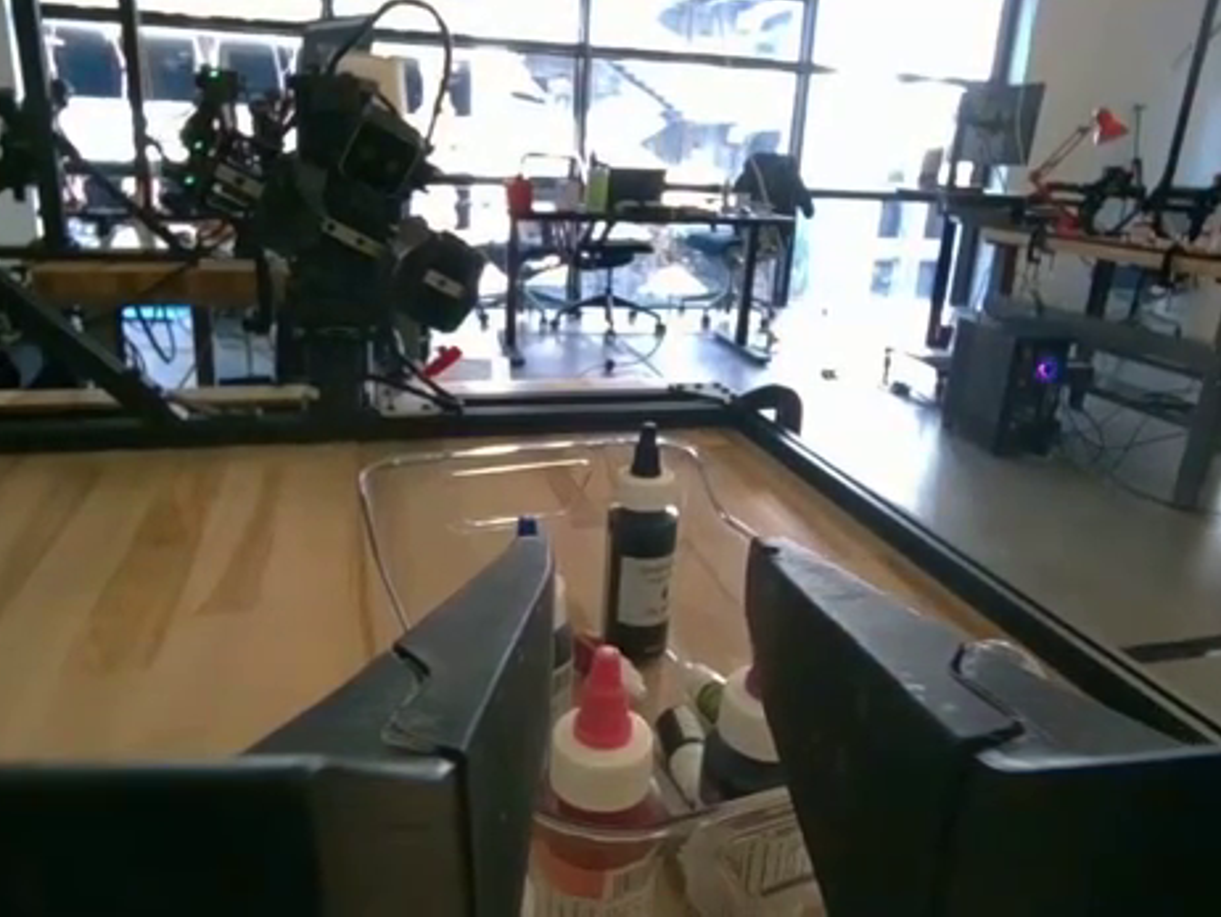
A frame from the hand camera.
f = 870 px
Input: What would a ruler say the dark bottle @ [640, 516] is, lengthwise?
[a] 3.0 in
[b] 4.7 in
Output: b
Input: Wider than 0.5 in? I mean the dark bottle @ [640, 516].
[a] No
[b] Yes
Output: b
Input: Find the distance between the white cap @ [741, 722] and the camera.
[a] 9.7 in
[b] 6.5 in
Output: a
